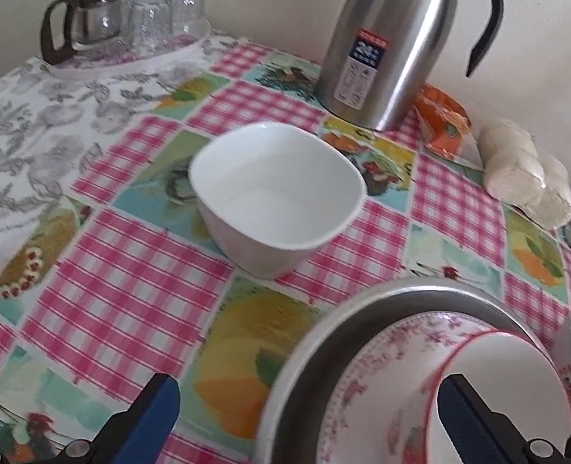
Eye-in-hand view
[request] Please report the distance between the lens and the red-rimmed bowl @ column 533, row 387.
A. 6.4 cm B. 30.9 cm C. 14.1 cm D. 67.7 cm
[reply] C
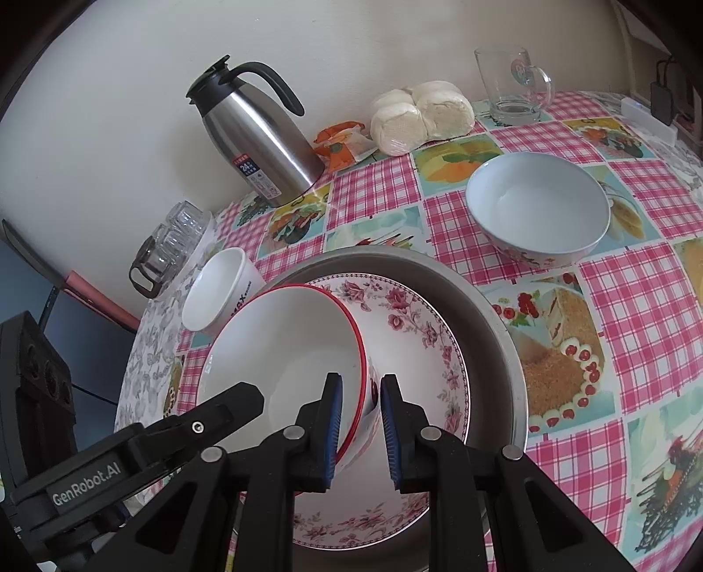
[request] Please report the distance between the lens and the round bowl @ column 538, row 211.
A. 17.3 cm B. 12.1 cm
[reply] A
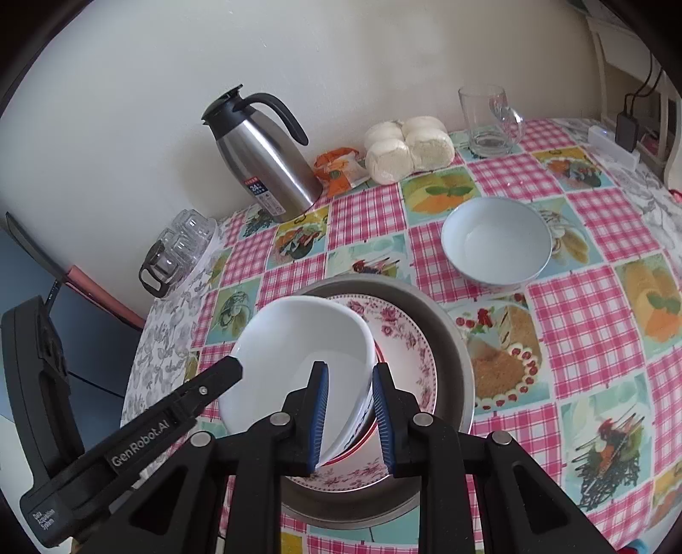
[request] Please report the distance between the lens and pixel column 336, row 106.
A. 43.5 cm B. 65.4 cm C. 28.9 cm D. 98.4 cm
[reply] A
